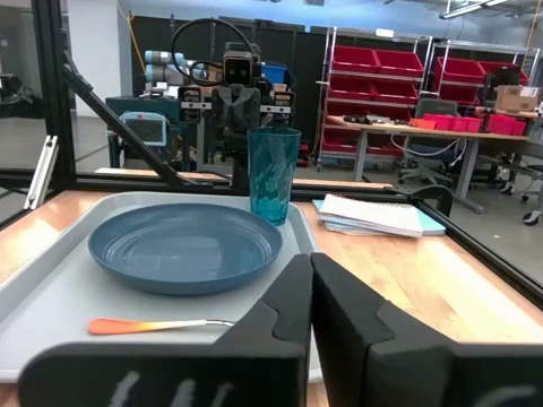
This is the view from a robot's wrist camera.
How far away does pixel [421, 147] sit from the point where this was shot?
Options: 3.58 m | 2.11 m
3.58 m
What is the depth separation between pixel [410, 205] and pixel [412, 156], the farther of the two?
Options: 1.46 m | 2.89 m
2.89 m
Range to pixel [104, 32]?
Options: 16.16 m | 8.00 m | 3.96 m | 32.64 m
3.96 m
